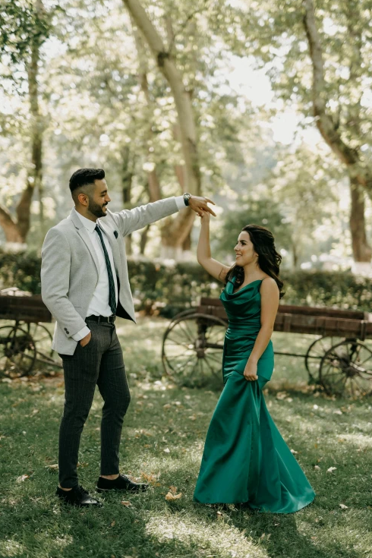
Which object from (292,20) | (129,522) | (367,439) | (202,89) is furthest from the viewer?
(202,89)

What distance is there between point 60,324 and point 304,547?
2.27 m

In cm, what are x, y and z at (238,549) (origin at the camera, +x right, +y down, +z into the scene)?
(34, 179, 380)

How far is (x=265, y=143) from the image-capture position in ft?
97.3

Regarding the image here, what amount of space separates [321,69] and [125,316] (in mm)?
10619

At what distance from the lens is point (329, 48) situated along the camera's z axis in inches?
559

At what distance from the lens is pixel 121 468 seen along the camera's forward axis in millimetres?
5179

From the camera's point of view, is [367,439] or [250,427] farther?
[367,439]

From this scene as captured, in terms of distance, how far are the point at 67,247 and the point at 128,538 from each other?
2.03 meters

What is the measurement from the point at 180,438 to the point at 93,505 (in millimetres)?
1958

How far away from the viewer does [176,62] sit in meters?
14.9

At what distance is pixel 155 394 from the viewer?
26.3ft

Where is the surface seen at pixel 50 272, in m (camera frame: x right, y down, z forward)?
(-0.94, -0.05, 4.02)

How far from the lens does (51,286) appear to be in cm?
400

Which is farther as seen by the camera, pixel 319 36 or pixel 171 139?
pixel 171 139

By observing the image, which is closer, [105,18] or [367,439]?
[367,439]

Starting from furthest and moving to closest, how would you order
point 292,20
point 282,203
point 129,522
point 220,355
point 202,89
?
1. point 282,203
2. point 202,89
3. point 292,20
4. point 220,355
5. point 129,522

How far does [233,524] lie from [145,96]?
17.8 metres

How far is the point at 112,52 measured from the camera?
1906 centimetres

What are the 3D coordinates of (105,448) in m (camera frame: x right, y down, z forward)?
(-0.64, 1.33, 4.52)

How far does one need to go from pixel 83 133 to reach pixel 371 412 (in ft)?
53.6

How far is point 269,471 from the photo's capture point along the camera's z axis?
4424 mm

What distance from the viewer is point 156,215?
193 inches
